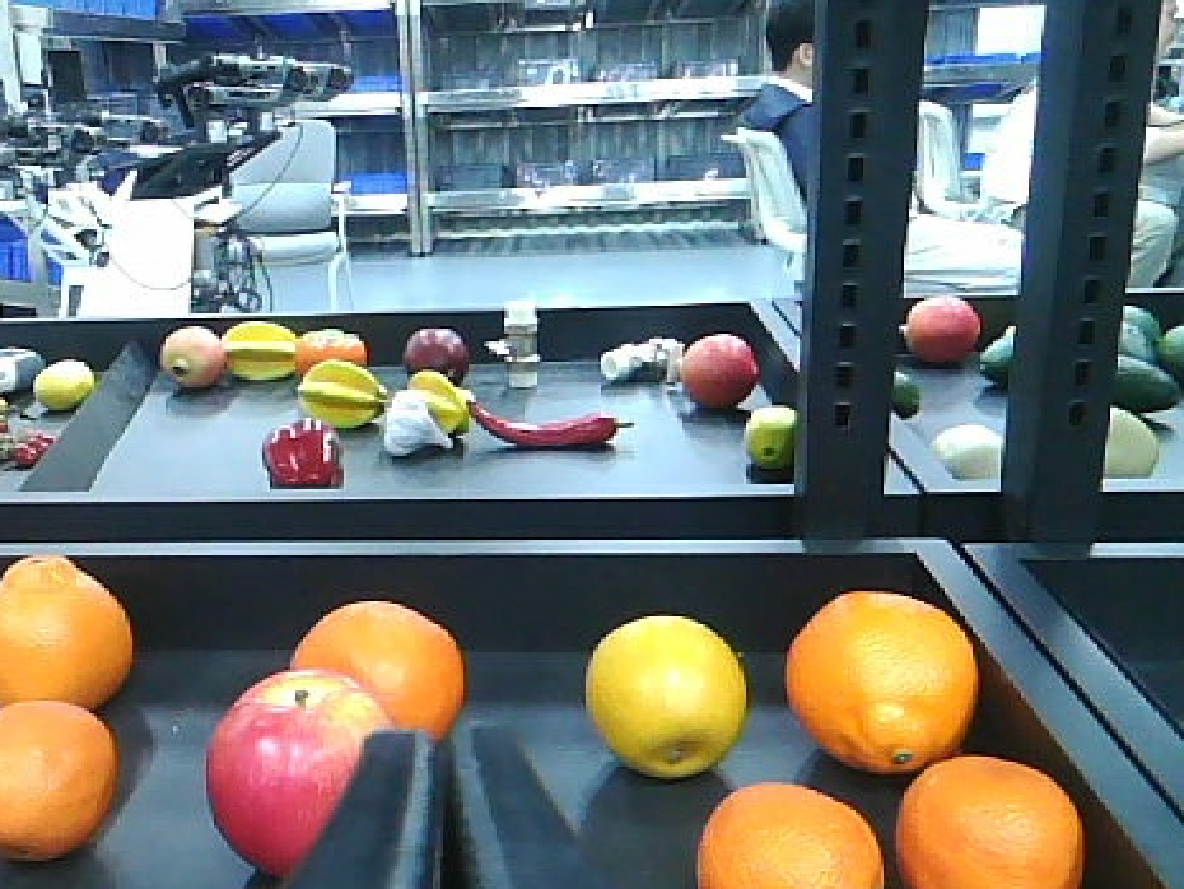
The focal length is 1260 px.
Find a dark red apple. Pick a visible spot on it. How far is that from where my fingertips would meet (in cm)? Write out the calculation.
Where the fingertips would meet: pixel (429, 824), depth ~ 12.0 cm
Dark red apple: pixel (721, 365), depth ~ 128.8 cm
Forward = object depth - fingertip depth = 128.8 - 12.0 = 116.8 cm
Right of the fingertips ~ 29.9 cm
Down from the fingertips ~ -17.7 cm
Distance = sqrt(forward**2 + right**2 + down**2) = sqrt(116.8**2 + 29.9**2 + (-17.7)**2) = 121.9 cm
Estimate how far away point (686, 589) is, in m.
0.799
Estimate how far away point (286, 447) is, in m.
1.083
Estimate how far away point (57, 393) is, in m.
1.450
